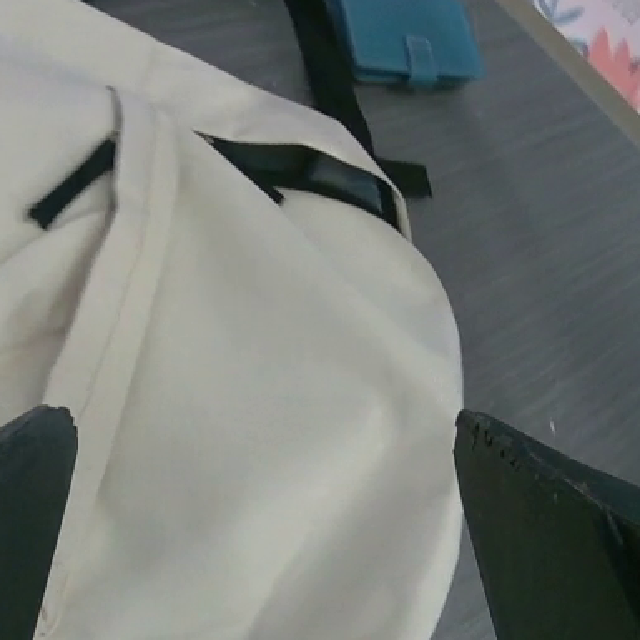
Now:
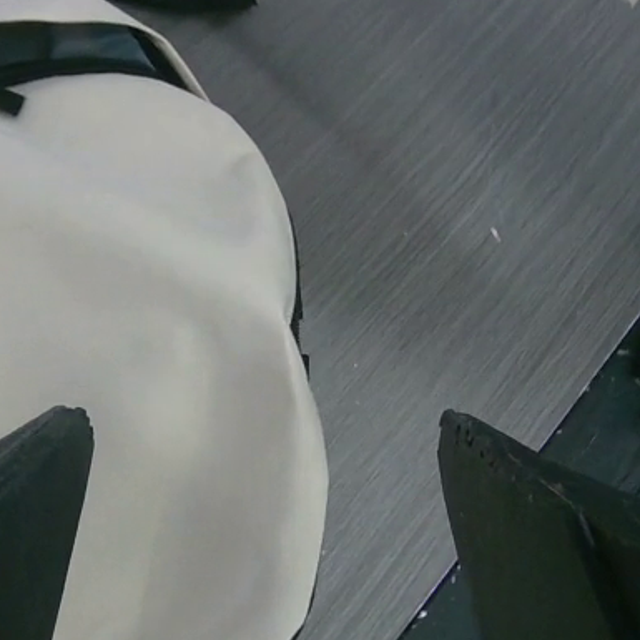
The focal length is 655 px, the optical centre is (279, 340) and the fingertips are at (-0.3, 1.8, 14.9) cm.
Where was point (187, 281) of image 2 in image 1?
[390, 366]
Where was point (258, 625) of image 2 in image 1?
out of view
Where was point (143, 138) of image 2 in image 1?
[367, 256]
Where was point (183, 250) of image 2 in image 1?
[393, 343]
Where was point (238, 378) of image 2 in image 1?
[408, 450]
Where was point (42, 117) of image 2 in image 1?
[297, 214]
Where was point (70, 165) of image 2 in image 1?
[323, 255]
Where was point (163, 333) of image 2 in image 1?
[366, 404]
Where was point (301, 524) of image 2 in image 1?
[437, 578]
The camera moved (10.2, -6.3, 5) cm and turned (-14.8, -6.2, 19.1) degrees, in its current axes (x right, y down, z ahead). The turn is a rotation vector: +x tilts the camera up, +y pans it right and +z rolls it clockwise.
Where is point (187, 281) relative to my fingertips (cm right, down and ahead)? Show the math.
In image 1: (390, 366)
Lens distortion: small
Without the rotation = (390, 366) rotated by (14.8, 6.2, -19.1) degrees = (442, 143)
Parallax in x = 442 − 187 = 255 px
Pixels from centre = 442 − 279 = 163 px
Depth = (focal length × move right − pixels from centre × move ahead) / parallax = (655 × 10.2 − 163 × 5) / 255 = (6681 − 815) / 255 = 5866 / 255 = 23.0 cm
Right of the camera = (x − centre x) × depth / focal length = (187 − 279) × 23.0 / 655 = -3.2 cm
Down from the camera = (y − centre y) × depth / focal length = (281 − 340) × 23.0 / 655 = -2.1 cm
Offset = (right, down, depth) − fingertips = (-3.2, -2.1, 23.0) − (-0.3, 1.8, 14.9) = (-2.9, -3.9, 8.1) cm
Between the fingers? no
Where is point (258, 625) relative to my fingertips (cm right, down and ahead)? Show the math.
In image 1: out of view, so can't triangulate
Depth by eye ≈ 22.1 cm
Right of the camera = (x − centre x) × depth / focal length = (258 − 279) × 22.1 / 655 = -0.7 cm
Down from the camera = (y − centre y) × depth / focal length = (625 − 340) × 22.1 / 655 = 9.6 cm
Offset = (right, down, depth) − fingertips = (-0.7, 9.6, 22.1) − (-0.3, 1.8, 14.9) = (-0.4, 7.8, 7.2) cm
Between the fingers? no
